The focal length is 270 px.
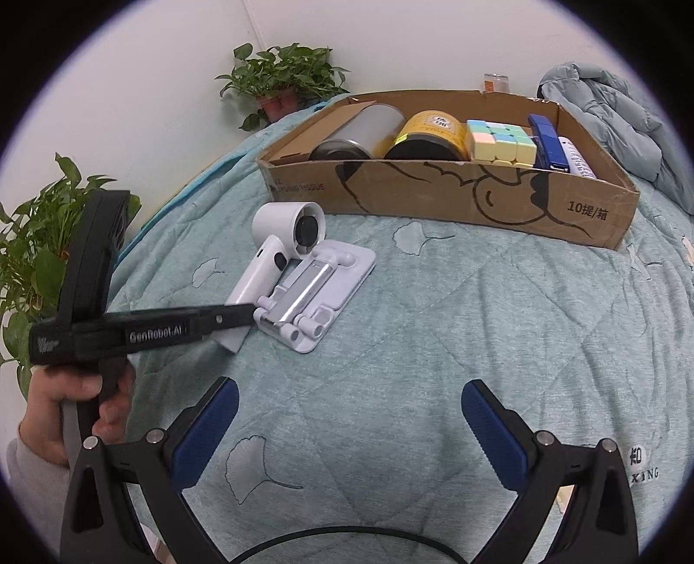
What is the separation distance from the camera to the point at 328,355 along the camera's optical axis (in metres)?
0.182

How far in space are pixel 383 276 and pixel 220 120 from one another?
92.4cm

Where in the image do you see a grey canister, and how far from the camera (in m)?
(369, 130), 0.245 m

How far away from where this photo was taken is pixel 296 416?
0.520ft

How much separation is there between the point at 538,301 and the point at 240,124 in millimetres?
1061

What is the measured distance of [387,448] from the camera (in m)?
0.134

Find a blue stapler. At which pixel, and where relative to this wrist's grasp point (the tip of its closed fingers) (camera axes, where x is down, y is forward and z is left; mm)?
[549, 139], offset (-189, 38, -194)

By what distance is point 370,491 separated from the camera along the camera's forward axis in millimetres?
119

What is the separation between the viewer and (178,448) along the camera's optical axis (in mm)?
57

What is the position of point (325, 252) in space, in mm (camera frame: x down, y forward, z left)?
(-39, 228, 19)

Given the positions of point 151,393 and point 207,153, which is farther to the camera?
point 207,153

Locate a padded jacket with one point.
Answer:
[607,113]

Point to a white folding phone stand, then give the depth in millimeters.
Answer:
(321, 291), 215 millimeters

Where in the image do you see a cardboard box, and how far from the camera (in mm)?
[434, 191], 216 mm

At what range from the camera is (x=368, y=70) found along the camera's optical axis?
2.305ft

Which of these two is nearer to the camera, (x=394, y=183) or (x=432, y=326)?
(x=432, y=326)

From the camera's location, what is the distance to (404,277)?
20.9cm

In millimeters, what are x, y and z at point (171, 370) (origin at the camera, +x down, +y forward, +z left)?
(70, 207, 168)

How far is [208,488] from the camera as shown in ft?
0.436

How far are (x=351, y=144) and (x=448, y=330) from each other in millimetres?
186

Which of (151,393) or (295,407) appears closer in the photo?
(295,407)

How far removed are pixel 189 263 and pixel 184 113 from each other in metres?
0.694

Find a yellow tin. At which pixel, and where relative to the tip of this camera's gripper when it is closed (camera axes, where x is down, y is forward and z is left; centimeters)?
(434, 130), offset (-18.8, 7.0, -7.7)
